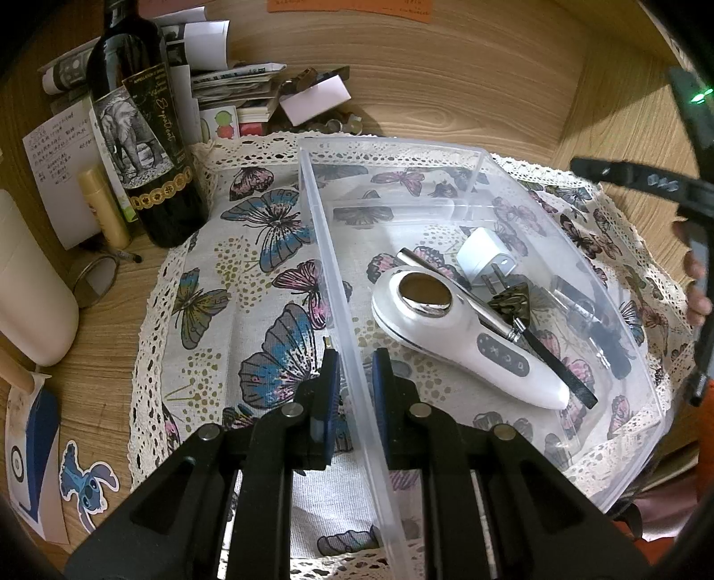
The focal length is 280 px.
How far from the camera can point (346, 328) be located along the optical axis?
89 millimetres

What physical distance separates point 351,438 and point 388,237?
0.156 meters

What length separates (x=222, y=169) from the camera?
0.236 metres

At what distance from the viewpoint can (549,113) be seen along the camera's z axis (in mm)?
325

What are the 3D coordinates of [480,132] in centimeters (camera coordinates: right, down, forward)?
(20.2, -25.5, 36.2)

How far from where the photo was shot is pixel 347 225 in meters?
0.227

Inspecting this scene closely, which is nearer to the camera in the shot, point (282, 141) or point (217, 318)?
point (217, 318)

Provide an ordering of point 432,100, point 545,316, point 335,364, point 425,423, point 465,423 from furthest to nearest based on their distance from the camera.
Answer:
point 432,100
point 545,316
point 465,423
point 335,364
point 425,423

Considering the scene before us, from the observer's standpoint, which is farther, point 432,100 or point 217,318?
point 432,100

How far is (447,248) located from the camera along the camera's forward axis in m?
0.222

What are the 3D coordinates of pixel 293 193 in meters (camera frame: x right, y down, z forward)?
(-0.059, -0.089, 0.242)

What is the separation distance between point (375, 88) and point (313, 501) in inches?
16.58

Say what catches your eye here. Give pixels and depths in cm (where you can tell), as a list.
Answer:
- worktop (102, 330)
- matt woven cloth (250, 276): 18.6 cm
- dark glossy glass wine bottle (134, 134)

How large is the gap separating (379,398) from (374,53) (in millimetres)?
376

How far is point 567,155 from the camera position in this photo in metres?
0.358

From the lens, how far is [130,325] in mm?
161

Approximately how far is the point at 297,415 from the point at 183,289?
0.156 meters

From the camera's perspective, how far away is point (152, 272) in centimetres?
19.4
